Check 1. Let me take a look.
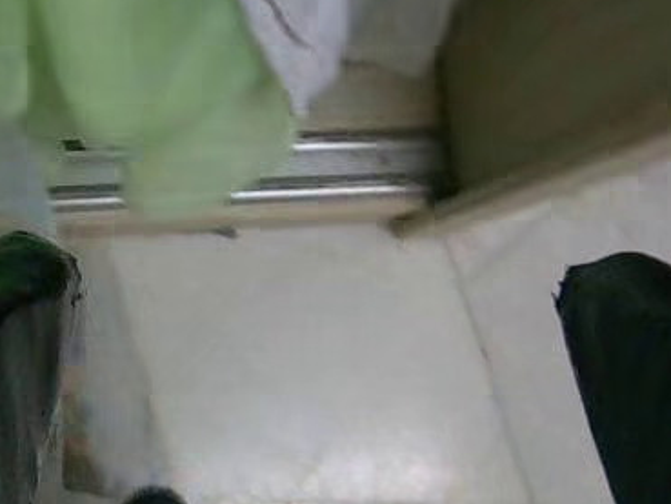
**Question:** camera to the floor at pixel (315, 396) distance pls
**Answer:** approx. 67.3 cm

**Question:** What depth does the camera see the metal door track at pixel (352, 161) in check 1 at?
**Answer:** approx. 56.6 cm

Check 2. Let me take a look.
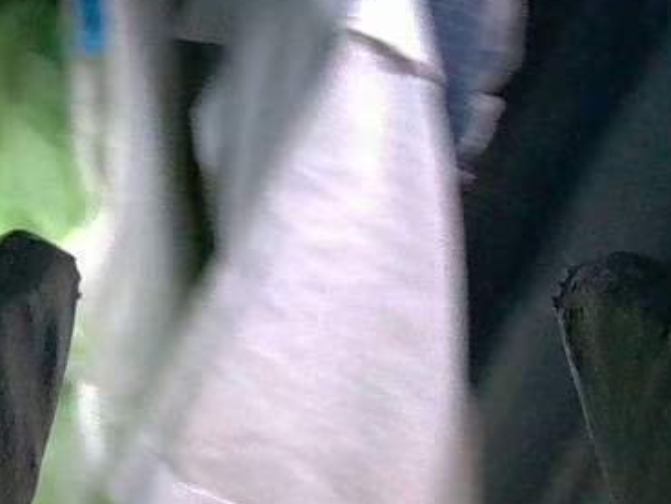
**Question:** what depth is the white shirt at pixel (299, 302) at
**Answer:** approx. 22.9 cm

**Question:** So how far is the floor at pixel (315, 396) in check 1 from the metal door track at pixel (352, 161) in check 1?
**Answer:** approx. 22.9 cm

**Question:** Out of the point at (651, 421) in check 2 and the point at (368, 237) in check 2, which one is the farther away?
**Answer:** the point at (368, 237) in check 2

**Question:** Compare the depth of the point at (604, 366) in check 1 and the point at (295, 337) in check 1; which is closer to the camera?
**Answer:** the point at (604, 366) in check 1

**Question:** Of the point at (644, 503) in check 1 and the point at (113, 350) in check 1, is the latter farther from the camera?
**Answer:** yes

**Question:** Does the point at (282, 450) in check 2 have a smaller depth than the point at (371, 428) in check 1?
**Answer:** yes

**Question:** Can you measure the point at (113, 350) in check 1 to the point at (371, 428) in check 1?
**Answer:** approx. 24.4 cm

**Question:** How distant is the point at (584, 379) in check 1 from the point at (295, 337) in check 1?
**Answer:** approx. 58.0 cm

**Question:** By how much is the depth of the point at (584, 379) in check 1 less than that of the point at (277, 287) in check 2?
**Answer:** 12.8 cm

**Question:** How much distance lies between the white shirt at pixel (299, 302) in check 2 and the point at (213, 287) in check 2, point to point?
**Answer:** approx. 2.7 cm

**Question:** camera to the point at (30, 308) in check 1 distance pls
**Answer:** approx. 7.6 cm

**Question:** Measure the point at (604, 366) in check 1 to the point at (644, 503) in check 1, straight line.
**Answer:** approx. 1.6 cm

